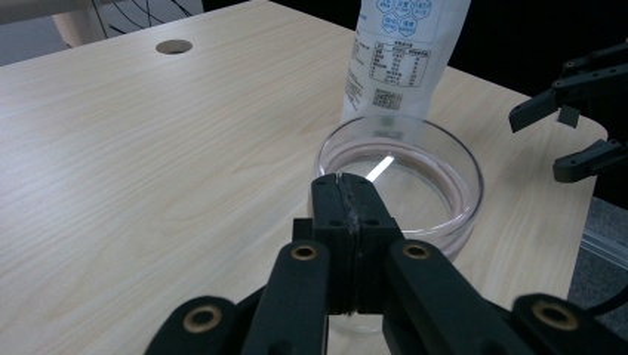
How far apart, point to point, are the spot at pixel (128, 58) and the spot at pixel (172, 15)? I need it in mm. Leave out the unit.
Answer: 1526
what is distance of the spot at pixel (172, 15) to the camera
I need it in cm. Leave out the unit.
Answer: 168.0
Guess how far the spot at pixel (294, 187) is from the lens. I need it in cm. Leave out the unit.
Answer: 27.9
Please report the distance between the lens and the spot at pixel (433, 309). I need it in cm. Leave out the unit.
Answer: 5.5
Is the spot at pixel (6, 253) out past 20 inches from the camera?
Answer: no
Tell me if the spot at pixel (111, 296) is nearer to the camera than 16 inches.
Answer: yes
